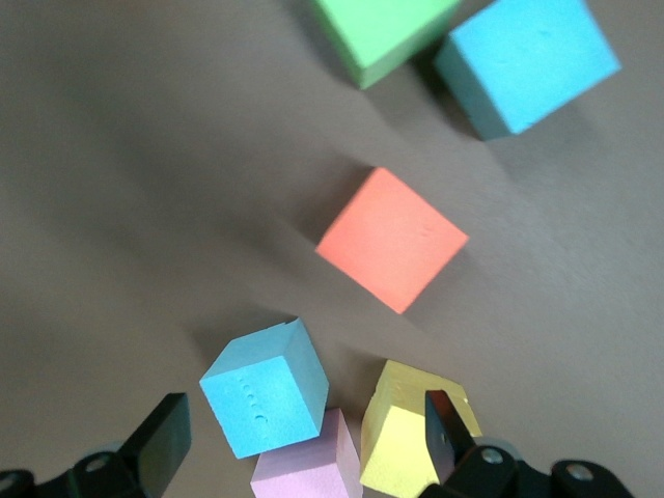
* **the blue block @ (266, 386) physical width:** 0.080 meters
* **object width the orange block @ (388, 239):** 0.062 meters
